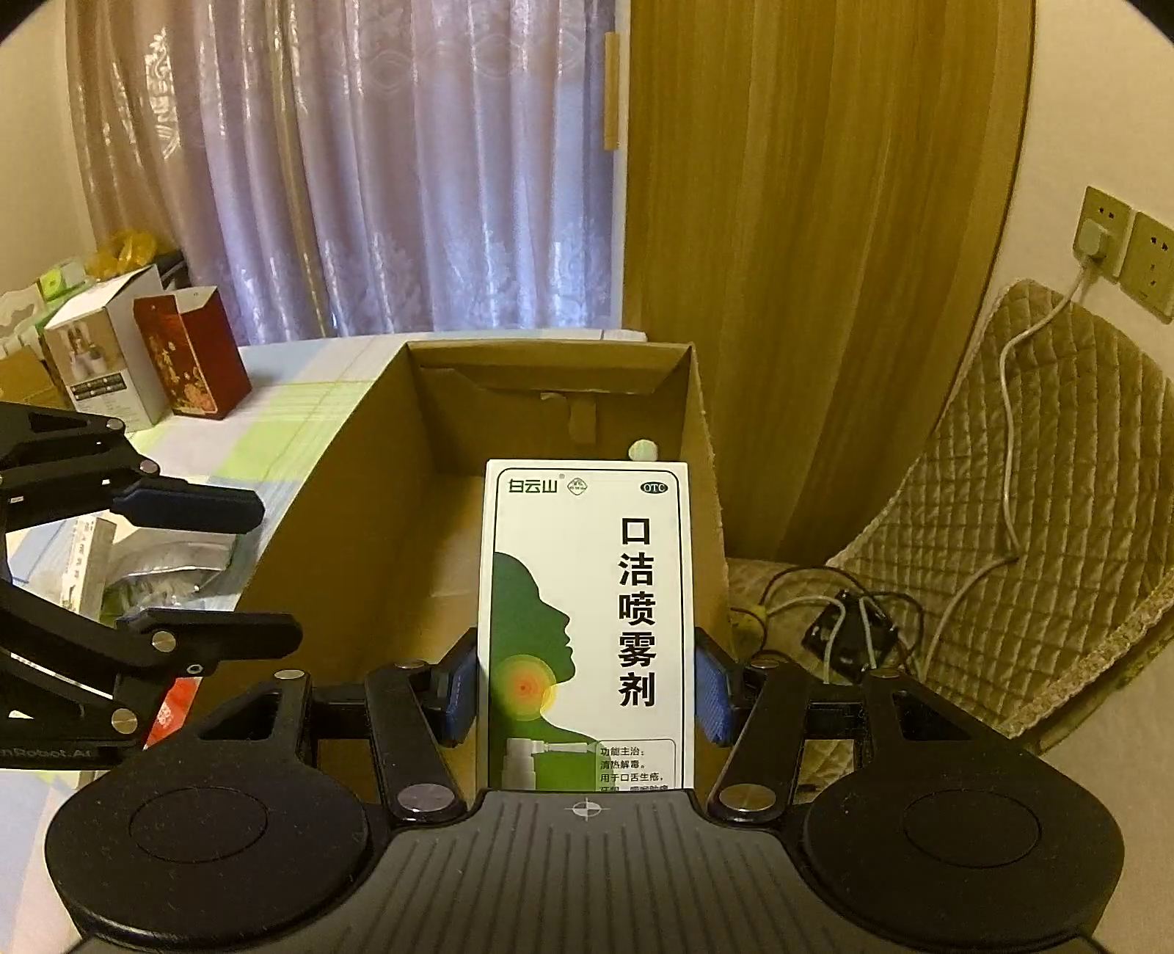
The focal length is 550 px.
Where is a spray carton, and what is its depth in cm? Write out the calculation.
Pixel: (588, 623)
Edge pixels: (477, 626), (693, 626)
Apparent span = 693 - 477 = 216 px
Physical span ≈ 4.6 cm
Depth = focal length · physical span / apparent span = 550 · 4.6 / 216 = 11.7 cm
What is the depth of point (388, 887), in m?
0.042
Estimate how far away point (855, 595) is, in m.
0.692
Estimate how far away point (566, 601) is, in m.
0.116
